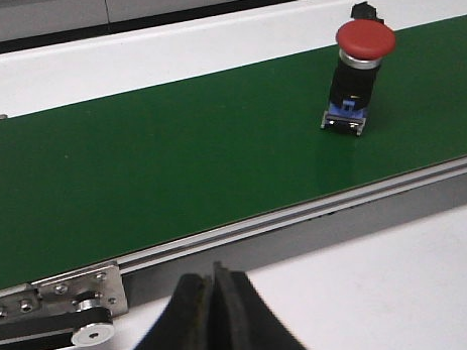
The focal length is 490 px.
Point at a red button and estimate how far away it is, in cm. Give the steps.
Position in the image: (365, 38)
Edge pixels: (336, 39), (394, 39)
Apparent span = 394 − 336 = 58 px
Real span ≈ 3.6 cm
Depth = focal length × real span / apparent span = 490 × 3.6 / 58 = 30.4 cm
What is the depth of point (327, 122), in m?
0.362
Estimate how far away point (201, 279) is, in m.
0.117
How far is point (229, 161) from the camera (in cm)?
35.6
